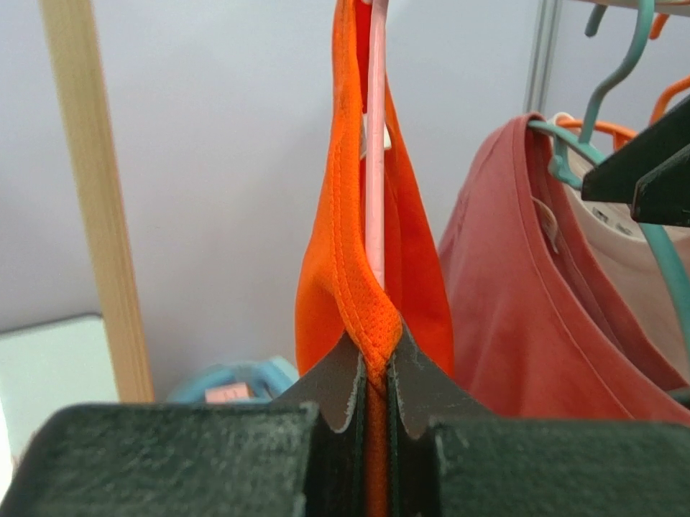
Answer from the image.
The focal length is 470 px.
what depth is the point at x=185, y=24 at
Use centimeters.
59.2

Determine whether the point at x=658, y=210 or the point at x=402, y=63 is closer to the camera.
point at x=658, y=210

From this vantage point, how far off is the point at x=262, y=164? Use centimeters.
70.4

